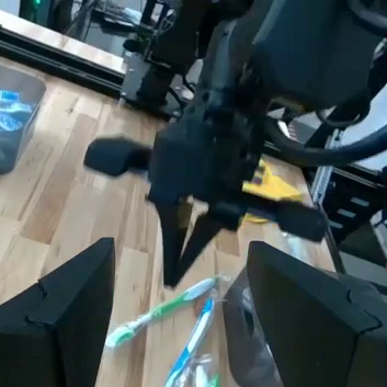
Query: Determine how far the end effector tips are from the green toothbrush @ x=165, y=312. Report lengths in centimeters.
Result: 33.5
